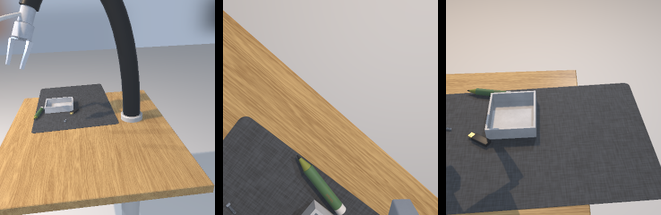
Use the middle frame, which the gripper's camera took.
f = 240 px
How far is the point at (299, 82) from where the picture was taken?
A) 58 cm
B) 35 cm

B

Where along the depth axis is the point at (325, 178), counting from the camera?
A) 37 cm
B) 80 cm
C) 17 cm

A

Depth to the bolt at (230, 208), please.
A) 19 cm
B) 5 cm
C) 10 cm
D) 35 cm

D

Along the viewing direction, how far away is the marker at (322, 187)?
A) 36 cm
B) 71 cm

A

Which of the point at (431, 37) or the point at (290, 161) is the shorter distance from the camera?
A) the point at (431, 37)
B) the point at (290, 161)

B

Is the point at (361, 42) more than 200 cm from where the picture was taken?
A) Yes
B) No

B

How far does the camera sit from the point at (238, 99)?
A) 10 cm
B) 34 cm
C) 5 cm
D) 19 cm

B

Give the depth of the point at (435, 128) relative to the camera.
A) 48 cm
B) 231 cm
C) 106 cm

C

